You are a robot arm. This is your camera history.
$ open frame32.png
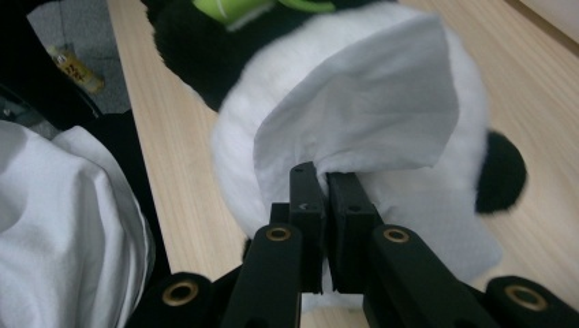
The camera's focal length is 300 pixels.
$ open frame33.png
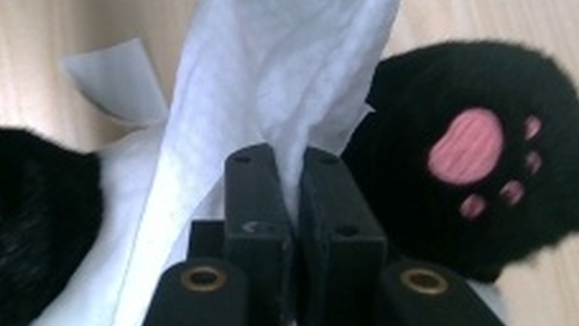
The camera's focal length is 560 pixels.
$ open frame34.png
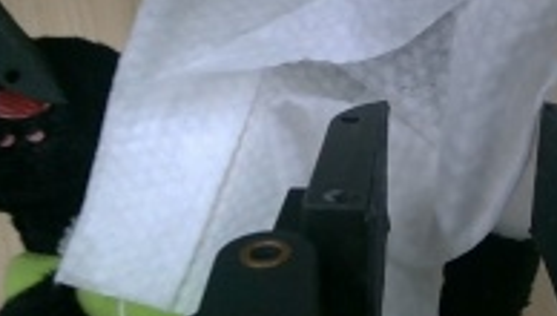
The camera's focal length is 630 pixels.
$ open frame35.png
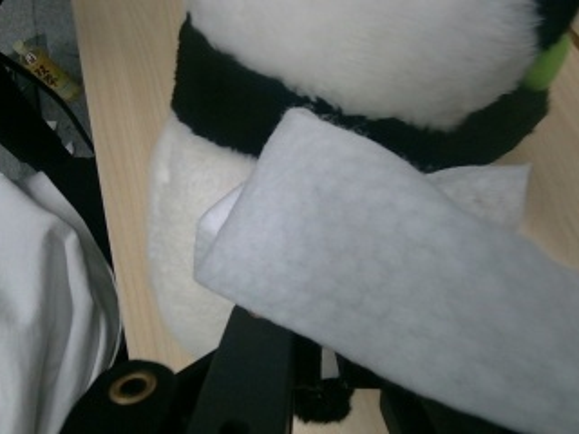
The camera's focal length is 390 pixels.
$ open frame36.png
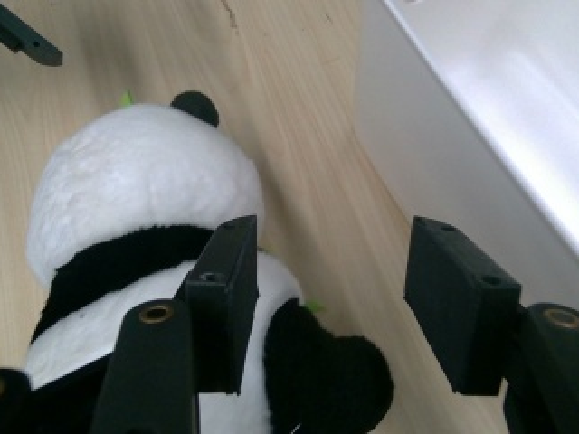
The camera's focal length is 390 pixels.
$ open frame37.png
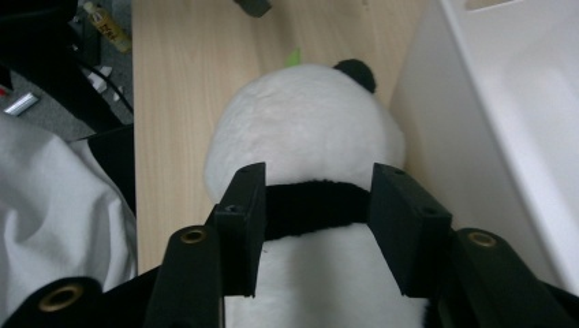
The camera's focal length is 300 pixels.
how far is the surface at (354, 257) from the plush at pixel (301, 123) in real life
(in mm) 77 mm or so.
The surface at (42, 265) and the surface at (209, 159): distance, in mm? They're about 239 mm apart.
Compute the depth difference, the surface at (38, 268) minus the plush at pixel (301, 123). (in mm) 123 mm more distance.
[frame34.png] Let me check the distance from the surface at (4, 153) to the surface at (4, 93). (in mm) Roughly 14 mm.
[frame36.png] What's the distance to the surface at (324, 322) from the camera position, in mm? 267 mm, roughly.
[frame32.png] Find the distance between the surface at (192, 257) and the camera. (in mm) About 199 mm from the camera.
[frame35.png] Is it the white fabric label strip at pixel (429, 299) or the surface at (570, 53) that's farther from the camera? I think the surface at (570, 53).
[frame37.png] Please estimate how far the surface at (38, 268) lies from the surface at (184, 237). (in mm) Best guess: 325 mm.
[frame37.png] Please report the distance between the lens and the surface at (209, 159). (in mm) It's about 194 mm away.
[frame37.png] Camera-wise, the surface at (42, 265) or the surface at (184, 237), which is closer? That's the surface at (184, 237).
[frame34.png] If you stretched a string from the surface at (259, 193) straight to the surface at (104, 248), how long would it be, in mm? Just about 35 mm.
